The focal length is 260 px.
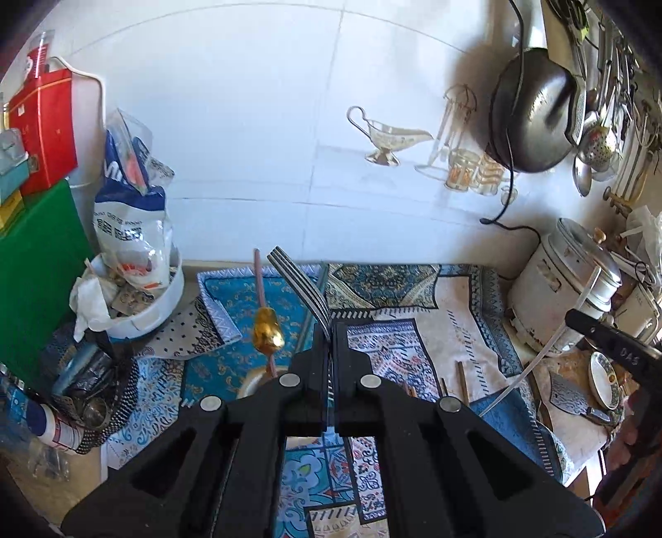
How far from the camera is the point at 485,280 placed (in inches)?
20.28

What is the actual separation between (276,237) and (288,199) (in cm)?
7.2

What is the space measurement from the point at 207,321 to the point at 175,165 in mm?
254

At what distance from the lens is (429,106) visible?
11.43 inches

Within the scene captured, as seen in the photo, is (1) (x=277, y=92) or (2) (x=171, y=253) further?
(2) (x=171, y=253)

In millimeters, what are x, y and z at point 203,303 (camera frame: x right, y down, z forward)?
(-223, 64, 401)

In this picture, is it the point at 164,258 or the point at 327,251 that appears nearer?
the point at 164,258

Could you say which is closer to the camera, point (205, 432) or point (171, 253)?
point (205, 432)

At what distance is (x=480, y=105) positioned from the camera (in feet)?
0.934

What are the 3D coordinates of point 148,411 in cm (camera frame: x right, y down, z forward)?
(-26.0, 20.5, 24.5)

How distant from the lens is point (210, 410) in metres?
0.059

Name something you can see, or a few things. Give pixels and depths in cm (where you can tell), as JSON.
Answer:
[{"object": "white cup", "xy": [259, 378]}, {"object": "green box", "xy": [37, 264]}, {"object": "dark pan", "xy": [533, 108]}, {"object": "grey-green utensil", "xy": [317, 297]}, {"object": "mesh basket", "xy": [94, 397]}, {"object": "gold spoon", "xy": [269, 328], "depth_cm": 25.1}]

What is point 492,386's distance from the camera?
0.370 metres

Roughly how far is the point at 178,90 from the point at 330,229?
0.326 metres

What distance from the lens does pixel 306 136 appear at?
31.1 cm

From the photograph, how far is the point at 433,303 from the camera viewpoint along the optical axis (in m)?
0.514

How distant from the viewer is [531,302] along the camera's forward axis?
43.2 cm

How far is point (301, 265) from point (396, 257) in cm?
18.1
